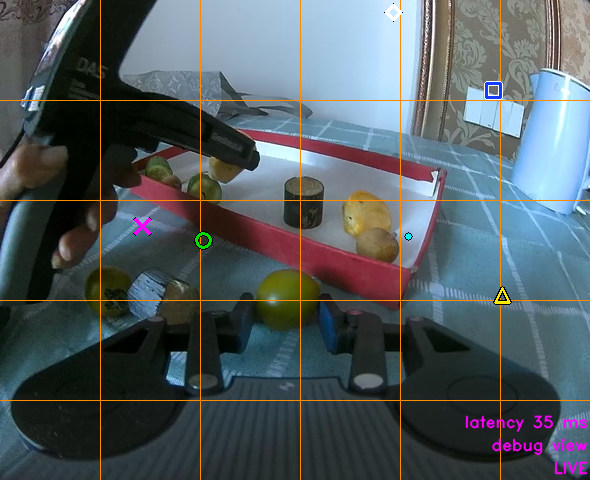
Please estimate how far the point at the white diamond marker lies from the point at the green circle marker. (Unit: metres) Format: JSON {"value_m": 0.756}
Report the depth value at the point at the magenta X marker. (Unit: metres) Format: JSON {"value_m": 0.244}
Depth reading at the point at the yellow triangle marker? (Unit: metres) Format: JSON {"value_m": 0.181}
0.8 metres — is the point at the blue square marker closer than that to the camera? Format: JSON {"value": true}
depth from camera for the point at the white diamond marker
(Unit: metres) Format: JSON {"value_m": 0.532}
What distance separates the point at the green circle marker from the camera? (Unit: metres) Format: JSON {"value_m": 0.230}
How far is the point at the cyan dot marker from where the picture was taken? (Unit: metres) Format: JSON {"value_m": 0.236}
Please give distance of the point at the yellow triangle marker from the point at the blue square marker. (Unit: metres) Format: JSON {"value_m": 0.612}
